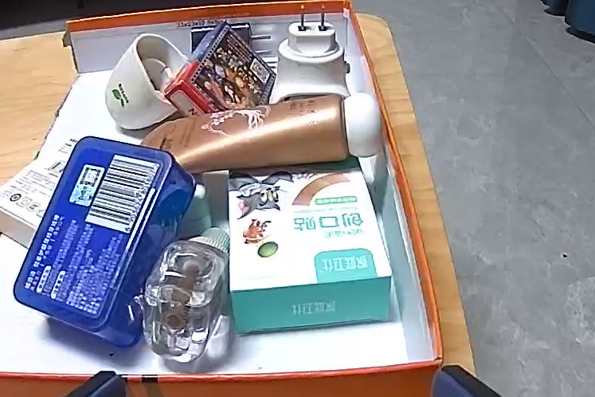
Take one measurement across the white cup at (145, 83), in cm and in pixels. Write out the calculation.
Actual span: about 6.7 cm
Edges: (141, 131), (151, 33)
Span in the image = sqrt((151 - 141)^2 + (131 - 33)^2) = 99 px
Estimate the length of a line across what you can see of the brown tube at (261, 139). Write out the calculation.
Actual span: about 3.2 cm
Edges: (259, 108), (264, 167)
Span in the image = sqrt((264 - 259)^2 + (167 - 108)^2) = 59 px
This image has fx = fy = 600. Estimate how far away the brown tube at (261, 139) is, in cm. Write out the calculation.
Depth = focal length * actual span / span in the image = 600 * 3.2 / 59 = 32.5 cm
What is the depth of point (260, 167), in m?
0.32
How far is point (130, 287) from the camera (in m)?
0.26
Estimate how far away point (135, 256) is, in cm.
26.4
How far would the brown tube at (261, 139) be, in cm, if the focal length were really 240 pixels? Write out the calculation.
Depth = focal length * actual span / span in the image = 240 * 3.2 / 59 = 13.0 cm
